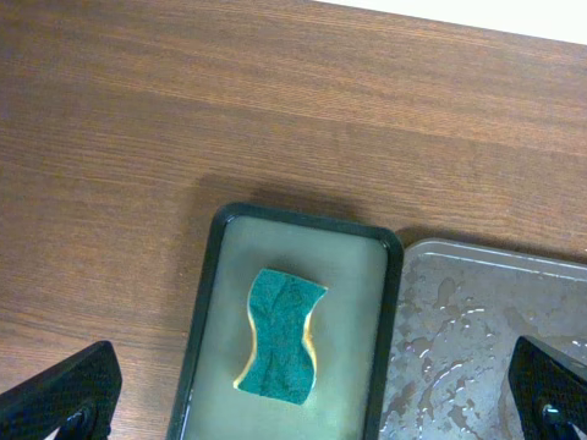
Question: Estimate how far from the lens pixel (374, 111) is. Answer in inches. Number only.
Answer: 18.1

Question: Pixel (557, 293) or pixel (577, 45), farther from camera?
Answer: pixel (577, 45)

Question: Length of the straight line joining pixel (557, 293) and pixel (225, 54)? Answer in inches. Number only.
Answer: 18.2

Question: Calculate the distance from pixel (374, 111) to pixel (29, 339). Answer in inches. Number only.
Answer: 17.1

